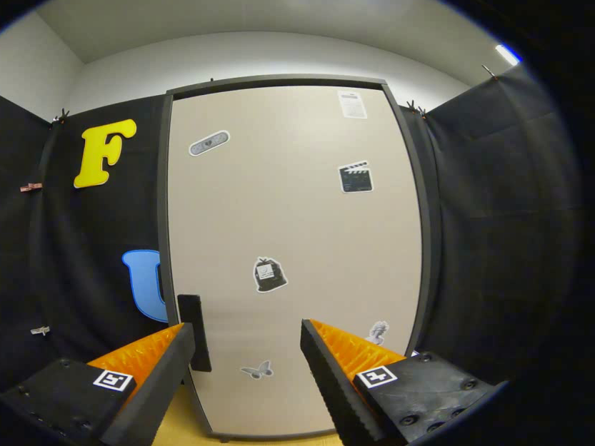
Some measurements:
(1) Estimate depth: the shoe cabinet door at x=284, y=244. Use millimeters.
Solution: 307
(2) quick q: the spot at pixel x=345, y=77 farther from cam than the spot at pixel x=107, y=213? (yes/no)
Solution: No
(3) So how far away from us is the spot at pixel x=195, y=209 in this picture in millimeters?
Solution: 298
